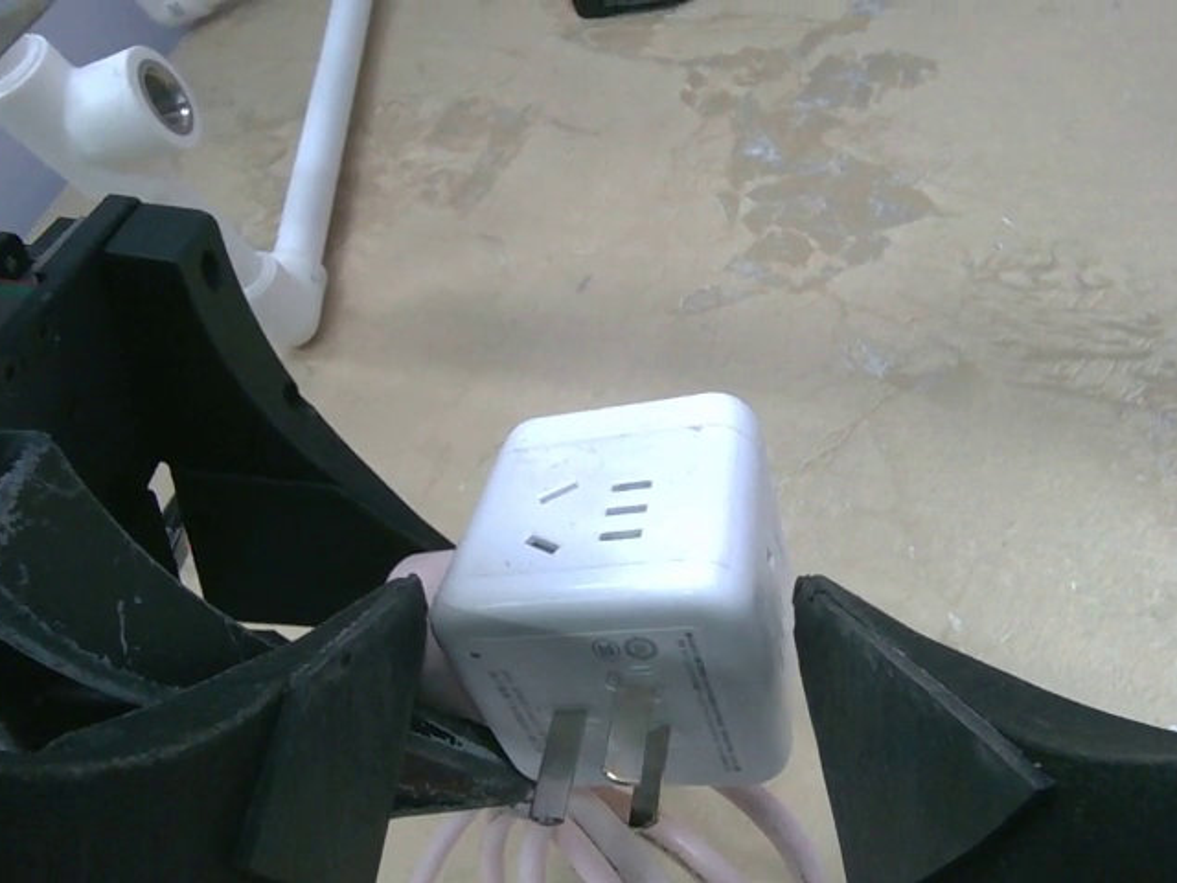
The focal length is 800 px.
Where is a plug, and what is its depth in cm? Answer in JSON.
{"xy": [607, 607], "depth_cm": 12.6}
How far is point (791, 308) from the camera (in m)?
0.34
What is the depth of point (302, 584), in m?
0.18
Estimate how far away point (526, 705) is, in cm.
14.2
